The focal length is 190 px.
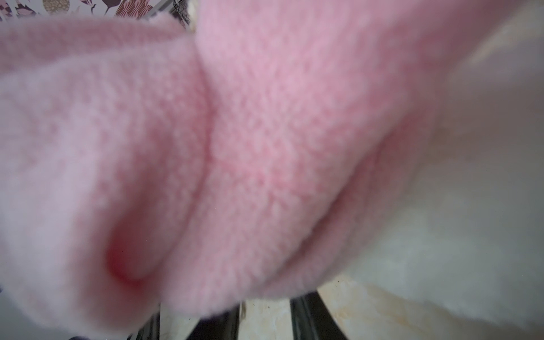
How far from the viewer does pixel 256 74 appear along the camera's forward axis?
0.045 metres

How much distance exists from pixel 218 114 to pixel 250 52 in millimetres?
16

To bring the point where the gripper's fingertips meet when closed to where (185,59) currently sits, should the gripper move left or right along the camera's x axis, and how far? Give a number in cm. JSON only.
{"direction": "left", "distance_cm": 1.9}

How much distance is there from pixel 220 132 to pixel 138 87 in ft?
0.068

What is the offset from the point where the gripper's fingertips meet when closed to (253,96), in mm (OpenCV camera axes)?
(-1, -65, -49)

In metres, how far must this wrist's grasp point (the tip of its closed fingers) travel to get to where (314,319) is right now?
0.039

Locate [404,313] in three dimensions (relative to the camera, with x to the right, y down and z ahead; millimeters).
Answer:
(100, 102, 136)

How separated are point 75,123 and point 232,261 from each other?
0.047m

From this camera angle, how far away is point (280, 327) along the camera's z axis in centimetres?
19.5

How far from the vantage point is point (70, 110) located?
4.2 centimetres

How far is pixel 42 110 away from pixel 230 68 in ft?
0.137

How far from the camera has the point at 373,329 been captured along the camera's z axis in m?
0.143

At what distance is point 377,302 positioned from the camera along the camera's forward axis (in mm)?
151

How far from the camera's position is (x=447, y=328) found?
11.6 centimetres

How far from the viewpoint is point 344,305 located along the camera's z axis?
166 millimetres

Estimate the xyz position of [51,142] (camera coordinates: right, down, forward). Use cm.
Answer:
(-4.5, -0.4, 4.1)

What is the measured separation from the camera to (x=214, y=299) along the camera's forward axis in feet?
0.168

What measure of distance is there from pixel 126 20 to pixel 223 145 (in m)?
0.043

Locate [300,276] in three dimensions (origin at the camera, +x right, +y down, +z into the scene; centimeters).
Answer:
(1.2, 3.4, 6.0)

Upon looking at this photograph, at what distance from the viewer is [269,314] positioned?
212mm
